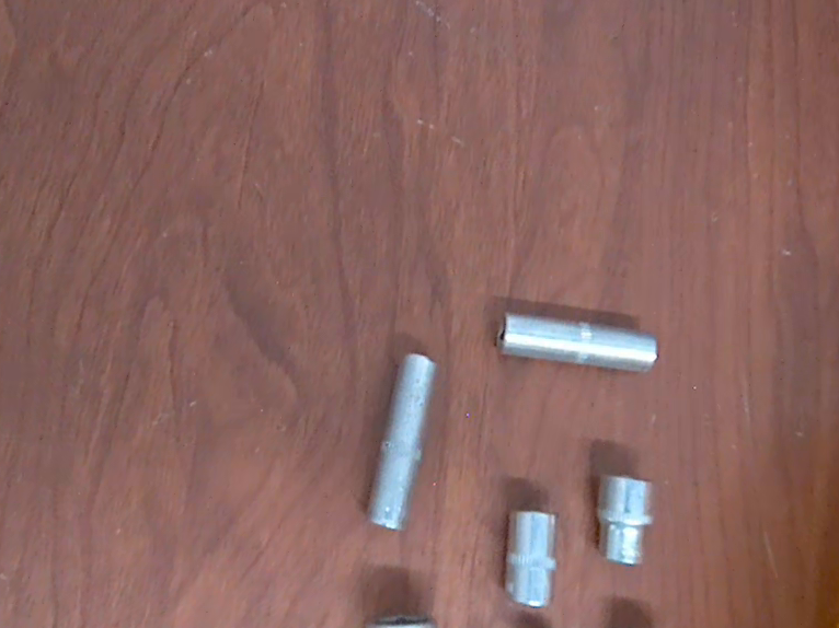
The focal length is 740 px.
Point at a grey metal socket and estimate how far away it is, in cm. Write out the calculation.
Position in the image: (413, 383)
Edge pixels: (386, 527), (421, 355)
Span in pixels = sqrt((421 - 386)^2 + (527 - 355)^2) = 176 px
True span ≈ 4.7 cm
Depth = focal length * true span / span in pixels = 740 * 4.7 / 176 = 19.8 cm
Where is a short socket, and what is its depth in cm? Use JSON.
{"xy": [624, 497], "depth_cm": 21.2}
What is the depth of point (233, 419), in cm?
21.7
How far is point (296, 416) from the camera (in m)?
0.219
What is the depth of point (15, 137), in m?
0.222
